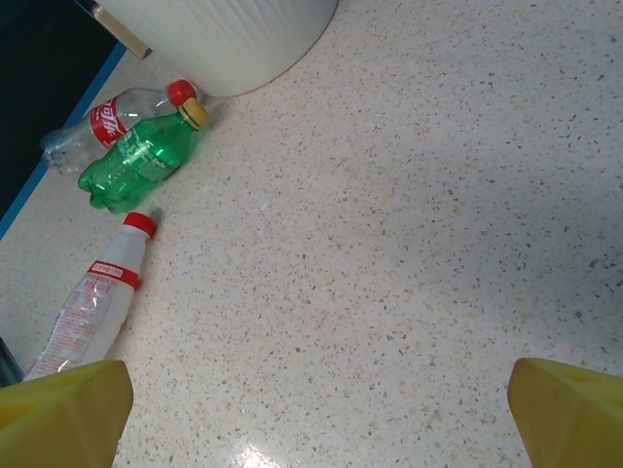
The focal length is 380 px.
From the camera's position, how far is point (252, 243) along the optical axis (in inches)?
13.61

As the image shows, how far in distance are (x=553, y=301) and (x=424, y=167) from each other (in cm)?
12.9

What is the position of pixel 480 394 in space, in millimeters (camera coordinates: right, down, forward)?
(98, 91, 221)

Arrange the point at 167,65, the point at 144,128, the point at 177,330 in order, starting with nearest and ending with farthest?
the point at 177,330 → the point at 144,128 → the point at 167,65

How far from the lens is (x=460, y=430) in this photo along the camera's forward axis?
218 mm

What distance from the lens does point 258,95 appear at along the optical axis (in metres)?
0.424

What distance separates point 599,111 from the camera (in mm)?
250

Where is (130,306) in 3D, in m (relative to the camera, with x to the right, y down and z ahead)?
(-0.186, 0.070, 0.388)

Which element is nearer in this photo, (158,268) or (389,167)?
(389,167)

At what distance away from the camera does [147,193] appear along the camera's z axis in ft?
1.457

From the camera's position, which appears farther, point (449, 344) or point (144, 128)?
point (144, 128)

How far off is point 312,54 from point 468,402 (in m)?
0.359

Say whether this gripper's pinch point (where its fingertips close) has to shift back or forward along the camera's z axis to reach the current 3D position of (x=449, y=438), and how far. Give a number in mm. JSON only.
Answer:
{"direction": "forward", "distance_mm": 127}

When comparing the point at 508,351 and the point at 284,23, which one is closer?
the point at 508,351

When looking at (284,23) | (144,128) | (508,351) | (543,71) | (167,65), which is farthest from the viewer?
(167,65)

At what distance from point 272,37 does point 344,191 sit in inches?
7.18

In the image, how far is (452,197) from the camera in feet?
0.901

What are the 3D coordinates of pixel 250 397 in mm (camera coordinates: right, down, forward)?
(-47, 121, 288)

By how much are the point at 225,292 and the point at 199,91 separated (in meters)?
0.283

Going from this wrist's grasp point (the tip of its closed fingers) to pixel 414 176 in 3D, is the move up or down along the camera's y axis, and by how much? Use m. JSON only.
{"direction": "up", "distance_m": 0.082}

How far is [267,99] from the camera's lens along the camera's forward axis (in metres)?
0.414

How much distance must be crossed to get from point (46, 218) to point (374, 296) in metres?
0.513

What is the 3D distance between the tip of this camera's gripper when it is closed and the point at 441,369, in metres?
0.169

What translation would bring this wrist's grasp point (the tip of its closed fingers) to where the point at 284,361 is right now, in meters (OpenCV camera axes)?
(-0.023, 0.058, 0.193)

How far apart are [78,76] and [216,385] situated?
0.631 metres

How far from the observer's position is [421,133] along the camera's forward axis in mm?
307

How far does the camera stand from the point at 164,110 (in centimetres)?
43.3
